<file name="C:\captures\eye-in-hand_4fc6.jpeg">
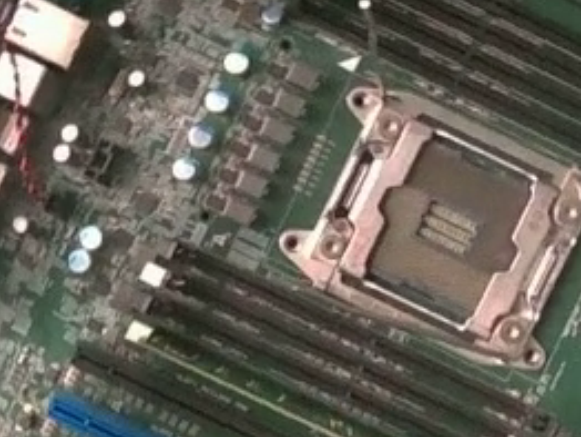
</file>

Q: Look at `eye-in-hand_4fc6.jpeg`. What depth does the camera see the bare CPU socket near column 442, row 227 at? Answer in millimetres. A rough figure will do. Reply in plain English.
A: Looks like 310 mm.
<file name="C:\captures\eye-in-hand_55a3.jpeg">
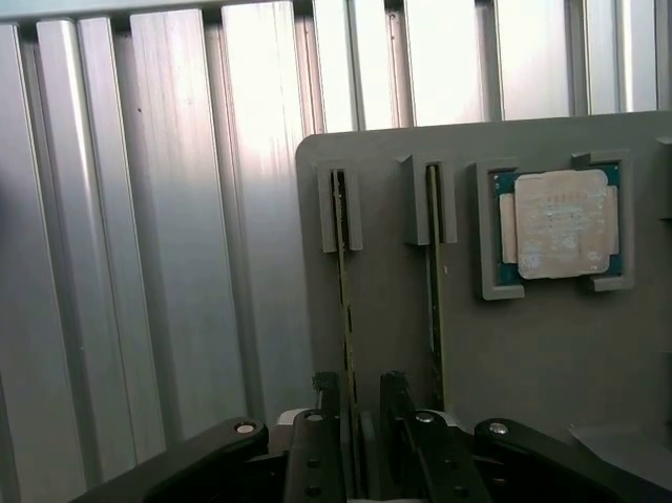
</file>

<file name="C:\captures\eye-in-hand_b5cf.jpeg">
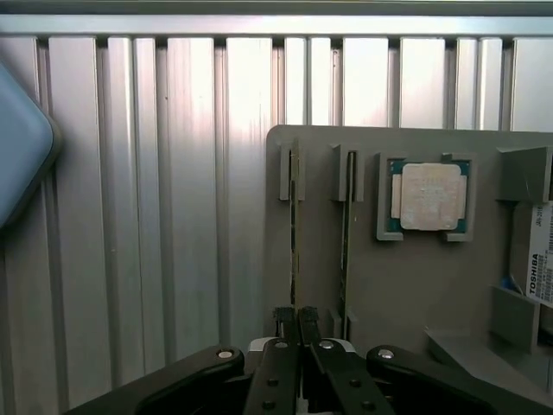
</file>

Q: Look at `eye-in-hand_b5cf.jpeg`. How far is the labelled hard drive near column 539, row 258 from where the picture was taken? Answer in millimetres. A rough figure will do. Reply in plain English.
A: Approximately 205 mm.
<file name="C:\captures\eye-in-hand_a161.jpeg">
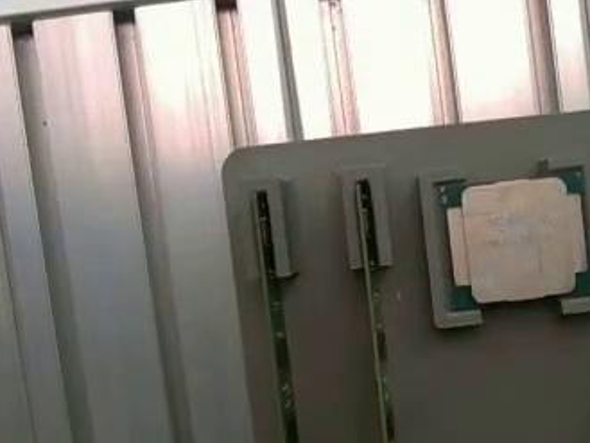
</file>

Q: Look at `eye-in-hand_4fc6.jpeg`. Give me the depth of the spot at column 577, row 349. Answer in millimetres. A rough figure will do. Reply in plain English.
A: Maybe 310 mm.
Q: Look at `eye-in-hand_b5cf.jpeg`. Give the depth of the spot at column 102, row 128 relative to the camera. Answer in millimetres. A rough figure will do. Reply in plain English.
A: That's 234 mm.
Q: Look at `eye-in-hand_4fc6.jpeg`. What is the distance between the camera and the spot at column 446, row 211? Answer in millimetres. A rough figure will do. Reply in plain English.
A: The depth is 310 mm.
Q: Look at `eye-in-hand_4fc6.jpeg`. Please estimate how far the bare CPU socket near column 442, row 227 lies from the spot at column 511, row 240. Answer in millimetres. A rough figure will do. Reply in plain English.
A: I'd say 24 mm.
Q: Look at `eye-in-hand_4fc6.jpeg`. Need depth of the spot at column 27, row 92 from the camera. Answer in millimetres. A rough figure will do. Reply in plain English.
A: Roughly 286 mm from the viewpoint.
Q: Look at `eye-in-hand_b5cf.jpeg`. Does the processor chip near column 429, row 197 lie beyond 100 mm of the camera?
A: yes
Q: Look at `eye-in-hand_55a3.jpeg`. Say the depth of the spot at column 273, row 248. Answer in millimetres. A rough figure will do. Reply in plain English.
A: It's 186 mm away.
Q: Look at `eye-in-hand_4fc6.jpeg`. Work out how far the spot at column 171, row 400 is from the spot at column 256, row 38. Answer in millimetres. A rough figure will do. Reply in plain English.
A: Approximately 131 mm.
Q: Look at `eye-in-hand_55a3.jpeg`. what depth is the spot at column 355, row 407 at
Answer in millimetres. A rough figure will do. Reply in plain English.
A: Its depth is about 180 mm.
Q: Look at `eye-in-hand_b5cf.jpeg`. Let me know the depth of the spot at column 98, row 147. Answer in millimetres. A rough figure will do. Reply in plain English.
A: That's 234 mm.
